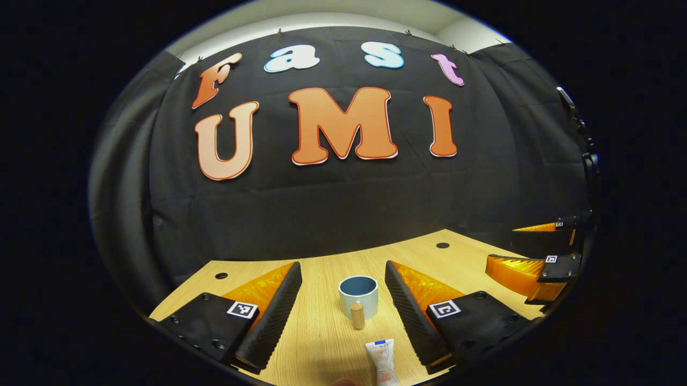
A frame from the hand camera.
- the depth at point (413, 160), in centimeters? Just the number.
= 67.6
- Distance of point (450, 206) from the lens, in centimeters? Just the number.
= 72.6
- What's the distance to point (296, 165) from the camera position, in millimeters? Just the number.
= 619
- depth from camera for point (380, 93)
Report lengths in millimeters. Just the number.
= 621
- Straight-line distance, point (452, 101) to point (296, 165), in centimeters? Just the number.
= 91.7
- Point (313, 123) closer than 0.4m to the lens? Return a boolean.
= false
